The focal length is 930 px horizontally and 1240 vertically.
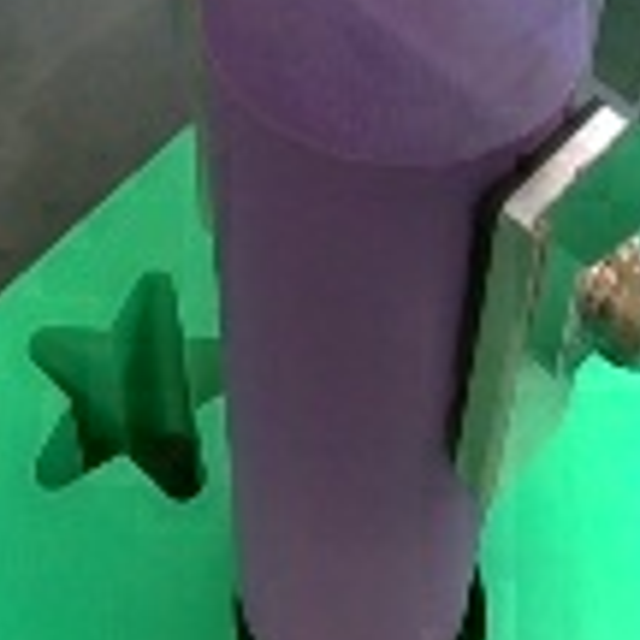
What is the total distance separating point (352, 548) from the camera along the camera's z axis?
14.3 cm

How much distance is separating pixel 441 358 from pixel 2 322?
0.456ft

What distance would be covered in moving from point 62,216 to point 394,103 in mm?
214

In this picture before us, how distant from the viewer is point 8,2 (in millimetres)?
300

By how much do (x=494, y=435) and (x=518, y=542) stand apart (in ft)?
0.259

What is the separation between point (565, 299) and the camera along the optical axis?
109 millimetres

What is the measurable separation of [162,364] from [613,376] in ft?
0.377

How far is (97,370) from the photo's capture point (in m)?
0.234

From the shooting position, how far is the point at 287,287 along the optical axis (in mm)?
120

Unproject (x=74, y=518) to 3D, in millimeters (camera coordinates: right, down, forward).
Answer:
(-53, 32, 197)

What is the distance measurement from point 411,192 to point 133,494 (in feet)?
0.370

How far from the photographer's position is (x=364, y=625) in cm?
15.4

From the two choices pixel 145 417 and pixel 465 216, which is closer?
pixel 465 216

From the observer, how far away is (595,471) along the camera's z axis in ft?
0.681

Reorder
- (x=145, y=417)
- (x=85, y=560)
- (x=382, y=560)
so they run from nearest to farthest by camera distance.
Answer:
(x=382, y=560) → (x=85, y=560) → (x=145, y=417)

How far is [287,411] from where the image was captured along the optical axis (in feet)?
0.433

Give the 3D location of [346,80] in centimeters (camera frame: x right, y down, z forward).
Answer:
(0.3, -2.1, 11.4)

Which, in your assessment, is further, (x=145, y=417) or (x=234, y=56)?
(x=145, y=417)

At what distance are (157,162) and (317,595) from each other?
0.442 feet

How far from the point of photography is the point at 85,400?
0.239 m

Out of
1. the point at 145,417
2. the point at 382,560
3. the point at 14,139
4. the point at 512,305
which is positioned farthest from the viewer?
the point at 14,139

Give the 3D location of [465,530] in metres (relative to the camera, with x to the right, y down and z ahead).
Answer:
(0.024, 0.026, 0.152)

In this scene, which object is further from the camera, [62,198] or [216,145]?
[62,198]
